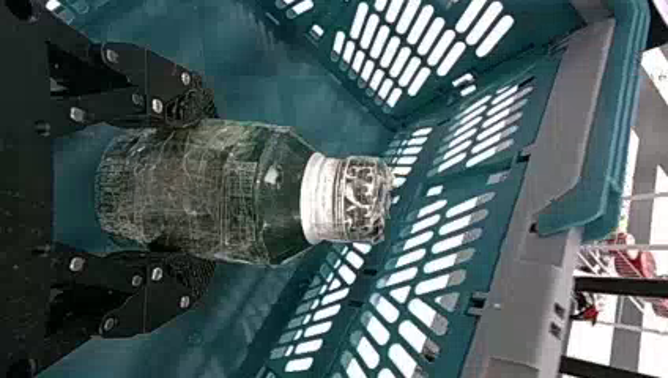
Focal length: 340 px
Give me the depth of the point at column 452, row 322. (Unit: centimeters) Approximately 16 cm.
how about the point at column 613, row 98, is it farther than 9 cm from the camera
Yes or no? Yes.
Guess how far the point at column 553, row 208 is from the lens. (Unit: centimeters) Approximately 16 cm.
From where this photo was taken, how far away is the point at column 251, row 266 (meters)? Approximately 0.31 m.
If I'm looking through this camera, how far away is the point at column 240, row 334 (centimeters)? Approximately 30 cm.
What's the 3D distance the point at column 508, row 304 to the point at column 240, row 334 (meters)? Approximately 0.23 m.
